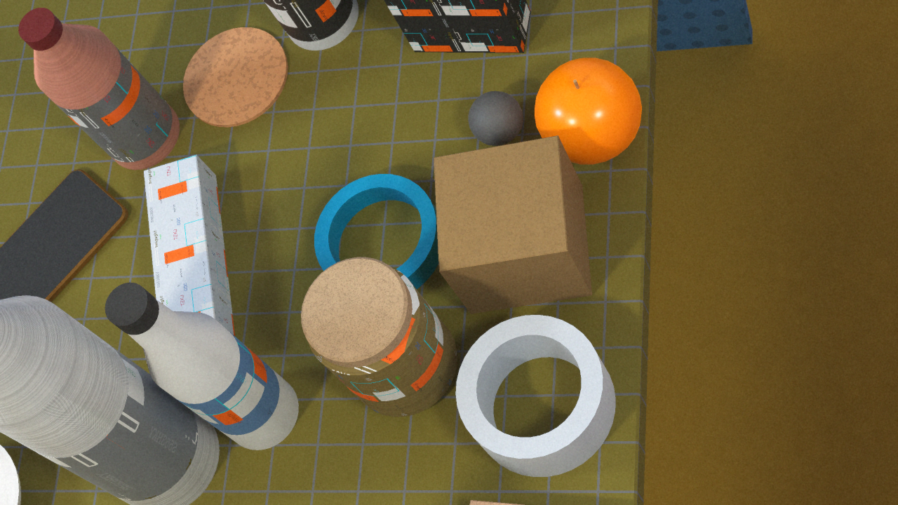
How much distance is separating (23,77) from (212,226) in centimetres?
27.4

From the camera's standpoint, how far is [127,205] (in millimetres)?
1354

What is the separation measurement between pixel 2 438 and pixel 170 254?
0.669 feet

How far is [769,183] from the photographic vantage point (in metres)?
1.877

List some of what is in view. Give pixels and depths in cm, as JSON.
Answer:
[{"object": "bottle", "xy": [207, 369], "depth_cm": 110.1}, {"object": "jar", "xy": [379, 337], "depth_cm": 110.2}]

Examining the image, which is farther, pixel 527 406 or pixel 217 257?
pixel 217 257

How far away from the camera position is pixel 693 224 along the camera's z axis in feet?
6.180

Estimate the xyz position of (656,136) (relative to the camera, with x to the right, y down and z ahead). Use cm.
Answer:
(24.9, -13.9, 194.2)

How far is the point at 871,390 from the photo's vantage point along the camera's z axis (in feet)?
5.738

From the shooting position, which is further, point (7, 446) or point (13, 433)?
point (7, 446)

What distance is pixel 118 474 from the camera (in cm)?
114.1

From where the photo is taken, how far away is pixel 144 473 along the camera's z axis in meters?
1.157

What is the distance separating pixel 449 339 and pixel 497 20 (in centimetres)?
25.7

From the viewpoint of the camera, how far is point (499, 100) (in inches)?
49.01

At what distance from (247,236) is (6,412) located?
0.330 m

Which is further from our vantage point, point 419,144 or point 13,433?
point 419,144

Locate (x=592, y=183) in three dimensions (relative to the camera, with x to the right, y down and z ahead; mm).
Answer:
(110, -53, 1241)

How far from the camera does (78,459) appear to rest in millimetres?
1102
